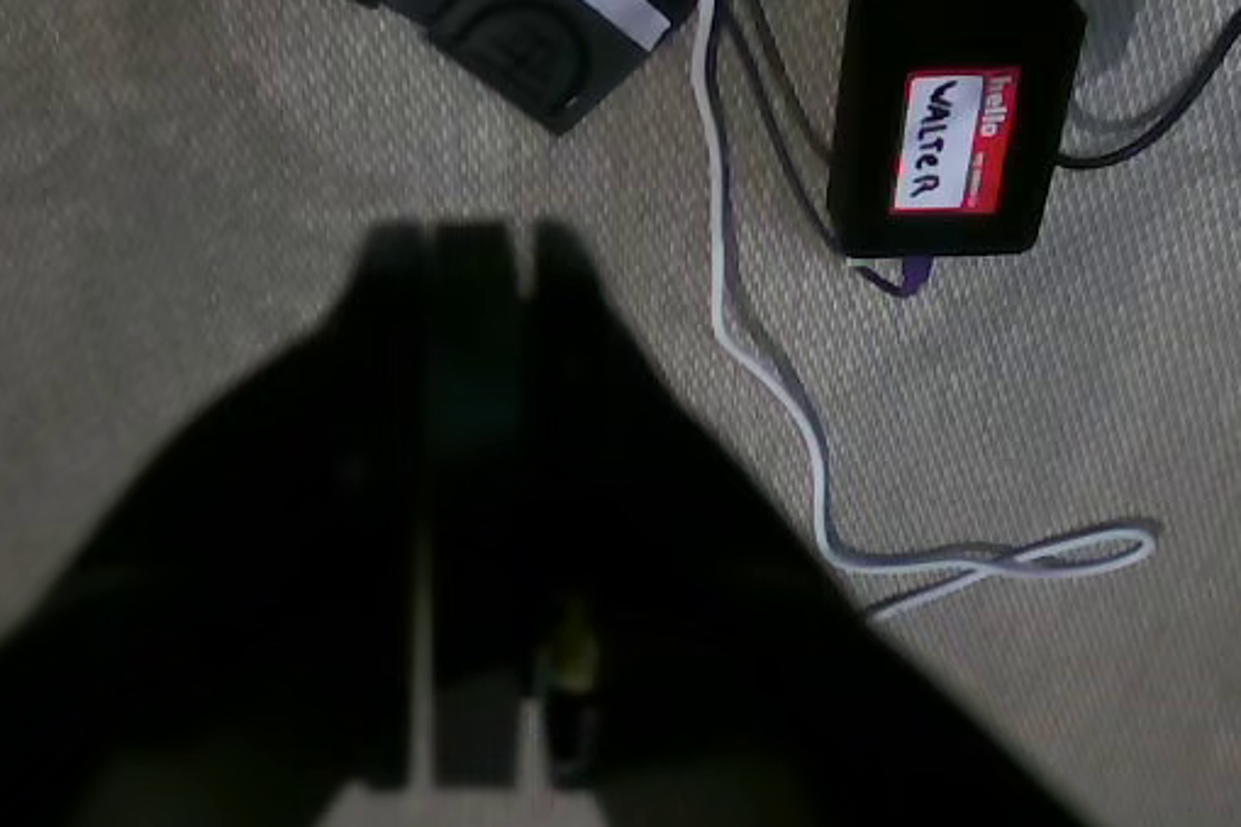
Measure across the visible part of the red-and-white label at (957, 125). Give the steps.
Actual size ≈ 6.7 cm
Endpoints: (947, 209), (965, 69)
Size in the image = √((965 − 947)² + (209 − 69)²) = 141 px
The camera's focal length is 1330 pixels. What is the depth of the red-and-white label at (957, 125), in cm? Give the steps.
Depth = focal length × actual size / size in the image = 1330 × 6.7 / 141 = 63.2 cm
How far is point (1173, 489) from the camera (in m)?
0.891
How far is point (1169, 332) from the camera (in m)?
0.820
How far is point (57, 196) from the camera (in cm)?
79.4
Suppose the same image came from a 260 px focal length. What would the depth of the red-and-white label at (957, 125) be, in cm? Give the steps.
Depth = focal length × actual size / size in the image = 260 × 6.7 / 141 = 12.4 cm
